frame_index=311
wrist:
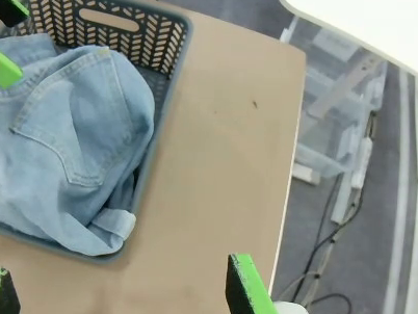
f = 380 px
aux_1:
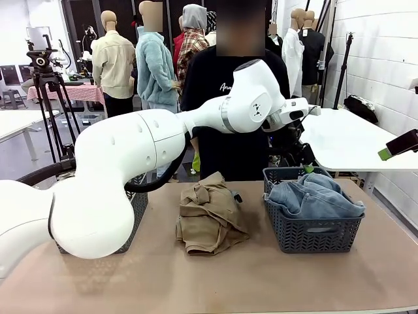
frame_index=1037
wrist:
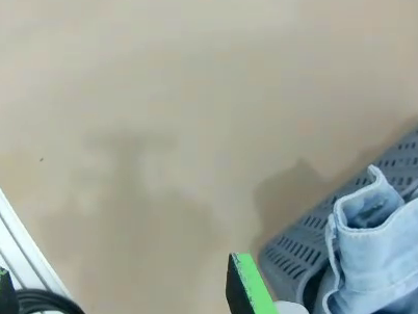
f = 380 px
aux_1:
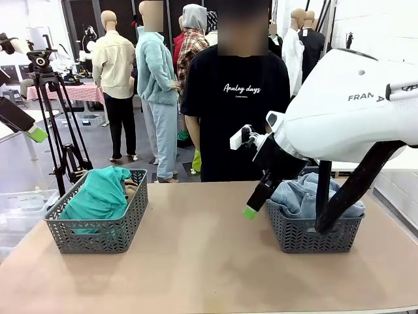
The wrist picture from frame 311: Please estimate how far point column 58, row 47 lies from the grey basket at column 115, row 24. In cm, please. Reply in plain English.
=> The distance of point column 58, row 47 from the grey basket at column 115, row 24 is about 11.1 cm.
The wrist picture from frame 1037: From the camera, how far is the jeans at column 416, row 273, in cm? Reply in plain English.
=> The jeans at column 416, row 273 sit 20.3 cm from the camera.
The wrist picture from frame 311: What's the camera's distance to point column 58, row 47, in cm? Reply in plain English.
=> In camera coordinates, point column 58, row 47 has a depth of 51.5 cm.
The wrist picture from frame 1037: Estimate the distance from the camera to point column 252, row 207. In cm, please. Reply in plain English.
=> The camera sees point column 252, row 207 at a depth of 37.5 cm.
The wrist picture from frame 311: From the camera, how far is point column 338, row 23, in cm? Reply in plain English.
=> The z-distance from the camera to point column 338, row 23 is 68.6 cm.
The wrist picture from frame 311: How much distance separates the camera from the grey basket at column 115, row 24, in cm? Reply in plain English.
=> In camera coordinates, the grey basket at column 115, row 24 has a depth of 46.7 cm.
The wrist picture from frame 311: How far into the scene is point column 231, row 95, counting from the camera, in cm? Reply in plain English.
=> Point column 231, row 95 has a depth from the camera of 55.0 cm.
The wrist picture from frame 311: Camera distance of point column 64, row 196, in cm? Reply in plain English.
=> The distance from the camera to point column 64, row 196 comes out to 30.2 cm.
